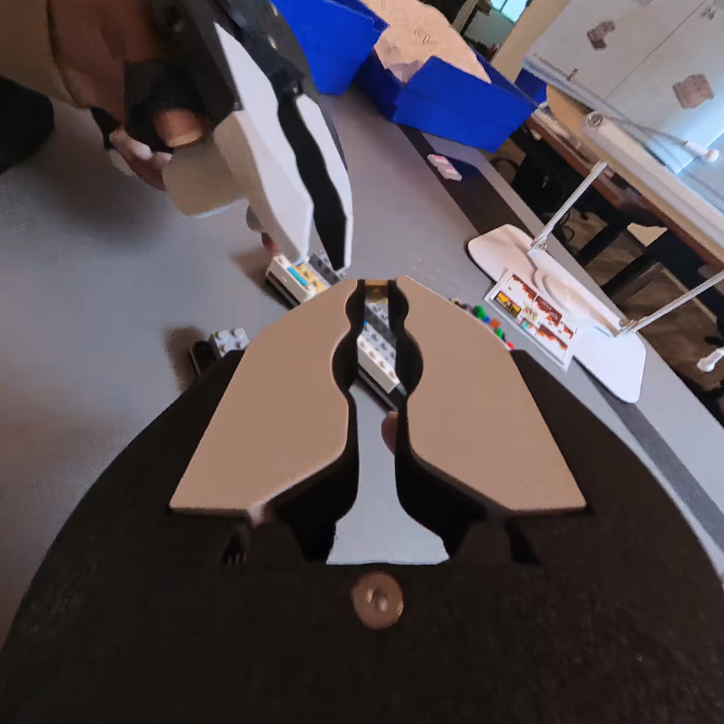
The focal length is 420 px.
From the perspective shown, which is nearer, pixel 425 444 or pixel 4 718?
pixel 4 718

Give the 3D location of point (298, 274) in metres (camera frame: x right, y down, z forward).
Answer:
(-0.038, -0.055, 0.250)

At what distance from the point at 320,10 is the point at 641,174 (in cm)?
34.4

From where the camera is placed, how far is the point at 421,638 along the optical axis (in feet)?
0.166

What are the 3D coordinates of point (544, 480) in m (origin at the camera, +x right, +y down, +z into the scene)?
(0.030, 0.019, 0.069)

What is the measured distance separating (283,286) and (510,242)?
338 millimetres

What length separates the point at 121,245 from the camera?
22.7 cm

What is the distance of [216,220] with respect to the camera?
0.894 ft

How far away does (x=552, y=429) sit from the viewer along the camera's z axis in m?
0.077

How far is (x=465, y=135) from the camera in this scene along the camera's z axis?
63.5cm

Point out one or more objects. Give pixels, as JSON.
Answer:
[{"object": "white wire stand", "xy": [596, 339]}]

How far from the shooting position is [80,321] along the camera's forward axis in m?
0.194

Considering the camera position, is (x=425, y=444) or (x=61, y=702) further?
(x=425, y=444)

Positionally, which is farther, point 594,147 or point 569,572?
point 594,147

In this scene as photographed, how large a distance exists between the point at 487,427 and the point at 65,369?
0.179 m

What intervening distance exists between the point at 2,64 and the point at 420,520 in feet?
0.882

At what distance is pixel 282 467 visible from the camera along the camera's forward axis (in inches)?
2.87

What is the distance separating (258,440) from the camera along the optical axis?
0.077 metres
